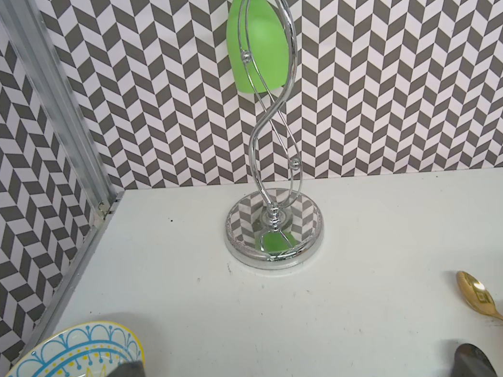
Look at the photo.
Operator: Give the horizontal offset in the image from the fingertips to the patterned bowl seen at (53, 370). [cm] Reply in plain English.
Robot: Measured sideways from the fingers, the position of the patterned bowl seen at (53, 370) is 21.3 centimeters to the left.
Operator: Along the line the hand is pointing, how far ahead of the fingertips does the patterned bowl seen at (53, 370) lie (cm)? Reply in plain English.
Robot: The fingertips would draw even with the patterned bowl seen at (53, 370) after a forward move of 13.2 centimeters.
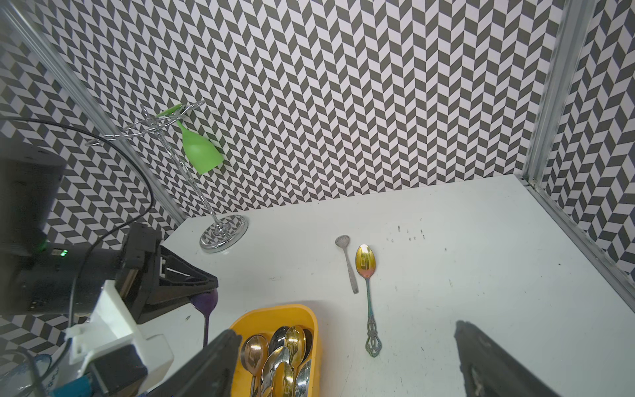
Operator: Give the horizontal offset in the image from the fingertips to the box seen at (274, 311). [cm] Reply in plain English.
Robot: Measured sideways from the fingers, the position of the box seen at (274, 311) is 10.4 centimeters to the left.
Operator: Along the line the hand is pointing, how far ahead of the fingertips does the purple spoon seen at (204, 303) lie (cm)? Reply in plain English.
Robot: The fingertips would draw even with the purple spoon seen at (204, 303) after a forward move of 15.0 centimeters.
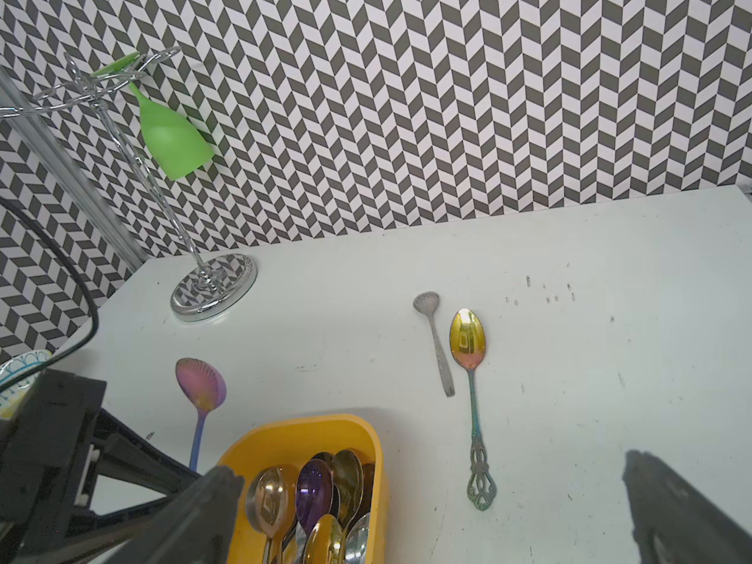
Operator: Give the horizontal offset in the image from the fingertips to the box seen at (303, 426). [cm] Reply in plain English.
Robot: Measured sideways from the fingers, the position of the box seen at (303, 426) is 10.3 centimeters to the left.
Operator: Along the line the hand is pointing, how far ahead of the fingertips does the box seen at (303, 426) lie (cm)? Reply in plain English.
Robot: The fingertips would draw even with the box seen at (303, 426) after a forward move of 20.1 centimeters.
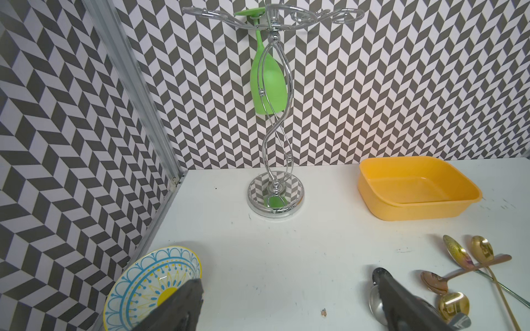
Operator: Give the horizontal offset in the image from the fingertips to the patterned bowl seen at (149, 283). [cm] Reply in plain English.
Robot: Measured sideways from the fingers, the position of the patterned bowl seen at (149, 283) is 21.4 centimeters to the left.
Operator: Along the line the hand is pointing, how far ahead of the fingertips does the patterned bowl seen at (149, 283) lie (cm)? Reply in plain English.
Robot: The fingertips would draw even with the patterned bowl seen at (149, 283) after a forward move of 13.3 centimeters.
